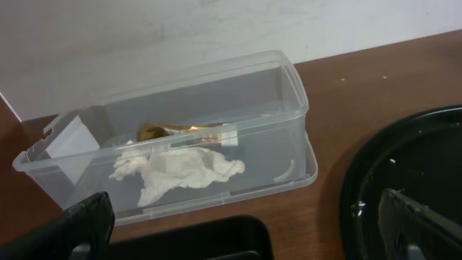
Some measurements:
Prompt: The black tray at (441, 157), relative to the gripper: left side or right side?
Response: Right

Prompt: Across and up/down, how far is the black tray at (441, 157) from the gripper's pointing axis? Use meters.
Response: Right: 0.220 m, then down: 0.113 m

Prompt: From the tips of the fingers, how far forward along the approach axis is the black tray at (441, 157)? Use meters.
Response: 0.183 m

